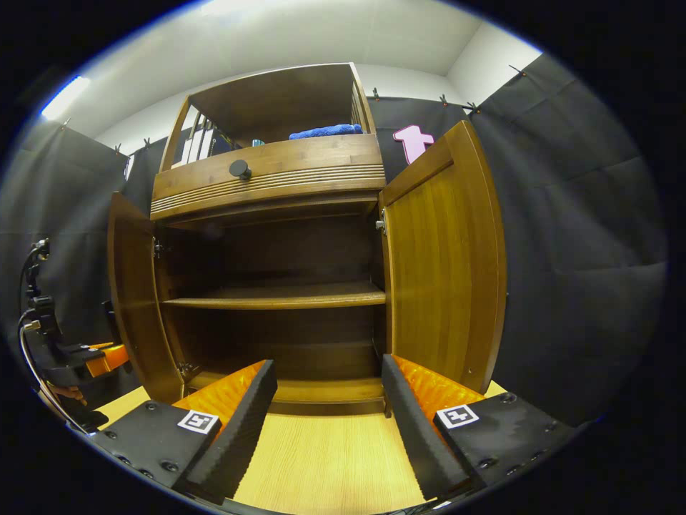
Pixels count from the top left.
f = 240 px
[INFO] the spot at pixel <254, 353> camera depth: 29.2 inches
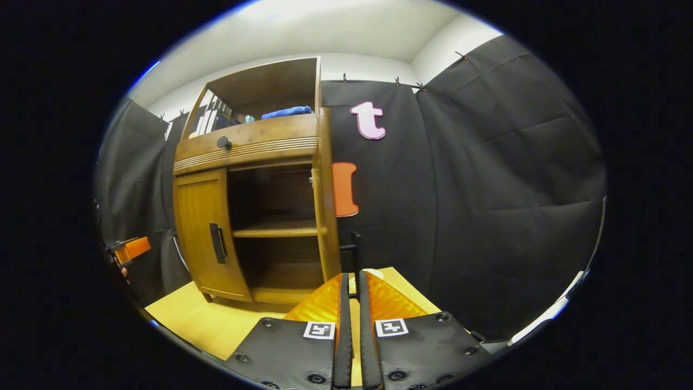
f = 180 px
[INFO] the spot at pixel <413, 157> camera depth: 38.6 inches
